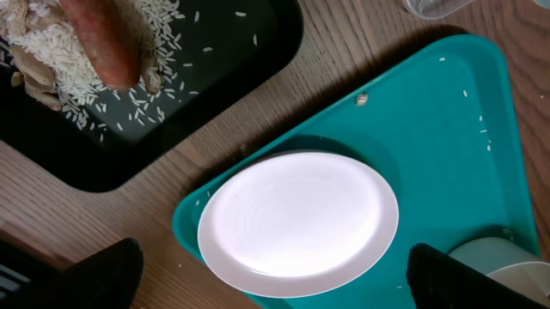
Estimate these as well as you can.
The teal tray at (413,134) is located 19.6 centimetres from the end effector's fingertips.
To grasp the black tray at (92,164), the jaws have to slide left.
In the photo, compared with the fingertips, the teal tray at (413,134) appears higher.
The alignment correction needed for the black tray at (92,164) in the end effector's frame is 13.6 centimetres to the left and 2.4 centimetres down.
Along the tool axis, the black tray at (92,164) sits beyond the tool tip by 11.1 centimetres.
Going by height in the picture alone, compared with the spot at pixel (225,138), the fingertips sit lower.
